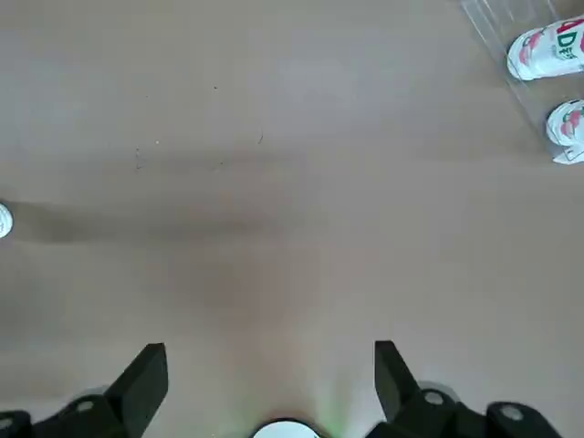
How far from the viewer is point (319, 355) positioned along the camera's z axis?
65.8 centimetres

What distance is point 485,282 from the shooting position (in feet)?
2.023

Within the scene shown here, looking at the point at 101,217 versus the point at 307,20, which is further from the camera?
the point at 101,217

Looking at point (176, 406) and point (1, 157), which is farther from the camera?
point (176, 406)

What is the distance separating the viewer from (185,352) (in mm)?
654

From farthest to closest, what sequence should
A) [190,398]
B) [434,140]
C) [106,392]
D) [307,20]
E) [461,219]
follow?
[190,398] → [461,219] → [434,140] → [307,20] → [106,392]

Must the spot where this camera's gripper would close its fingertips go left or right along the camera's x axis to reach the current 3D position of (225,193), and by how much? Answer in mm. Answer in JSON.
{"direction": "left", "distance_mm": 100}

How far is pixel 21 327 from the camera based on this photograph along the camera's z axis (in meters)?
0.635

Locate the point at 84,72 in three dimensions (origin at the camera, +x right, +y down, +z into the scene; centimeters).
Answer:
(-30.6, -21.7, 51.2)

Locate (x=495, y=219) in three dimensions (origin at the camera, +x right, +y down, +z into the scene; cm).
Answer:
(33.6, -0.2, 58.3)

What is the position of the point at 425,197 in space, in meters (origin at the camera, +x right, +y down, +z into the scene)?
(0.214, -0.037, 0.571)

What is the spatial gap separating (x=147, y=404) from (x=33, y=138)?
0.577 meters

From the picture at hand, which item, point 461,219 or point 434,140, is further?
point 461,219

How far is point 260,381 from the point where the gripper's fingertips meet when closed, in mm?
580

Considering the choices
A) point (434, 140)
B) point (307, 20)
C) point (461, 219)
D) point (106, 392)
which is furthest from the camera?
point (461, 219)

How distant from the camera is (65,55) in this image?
1.657 ft

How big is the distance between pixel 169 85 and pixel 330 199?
0.980 ft

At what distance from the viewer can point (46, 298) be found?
0.619 metres

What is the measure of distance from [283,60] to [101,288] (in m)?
0.487

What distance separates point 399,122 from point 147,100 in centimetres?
38.0

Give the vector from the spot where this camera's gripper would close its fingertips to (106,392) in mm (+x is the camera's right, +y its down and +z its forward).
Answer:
(-48, -2, -49)

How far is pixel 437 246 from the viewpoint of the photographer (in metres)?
0.596

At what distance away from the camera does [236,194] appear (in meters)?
0.567

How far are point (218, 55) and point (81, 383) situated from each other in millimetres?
649

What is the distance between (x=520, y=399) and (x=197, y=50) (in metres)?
0.856

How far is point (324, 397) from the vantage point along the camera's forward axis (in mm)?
685

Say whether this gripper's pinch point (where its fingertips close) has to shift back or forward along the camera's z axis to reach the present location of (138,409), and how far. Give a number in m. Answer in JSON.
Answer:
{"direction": "back", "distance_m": 0.042}
